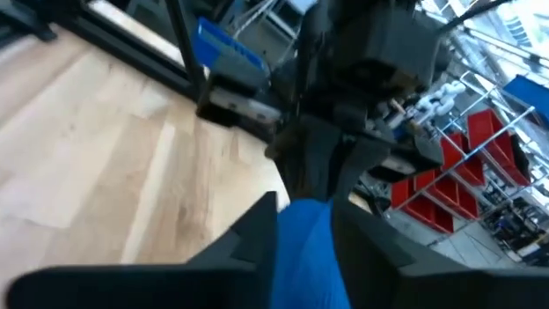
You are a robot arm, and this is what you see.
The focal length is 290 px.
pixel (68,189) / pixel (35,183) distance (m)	0.023
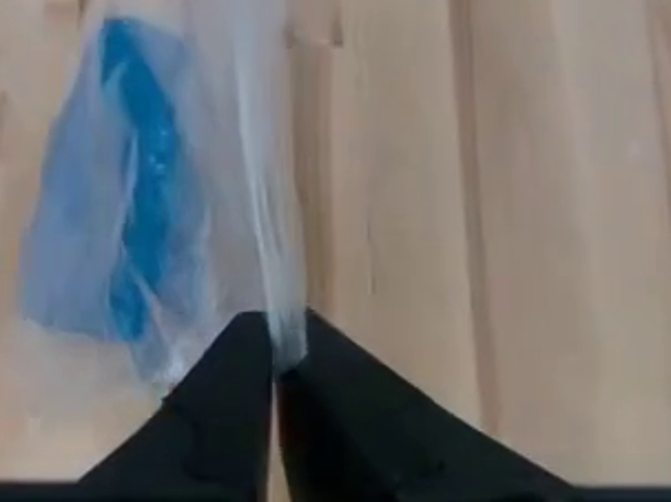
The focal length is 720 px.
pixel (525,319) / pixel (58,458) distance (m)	0.168
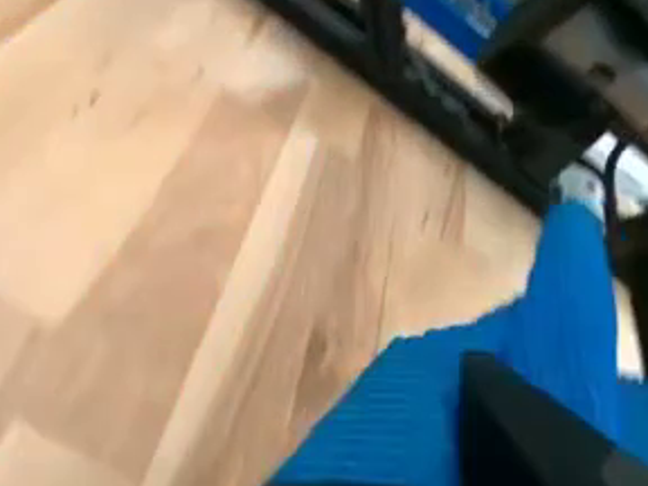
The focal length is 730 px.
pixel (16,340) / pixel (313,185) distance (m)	0.191
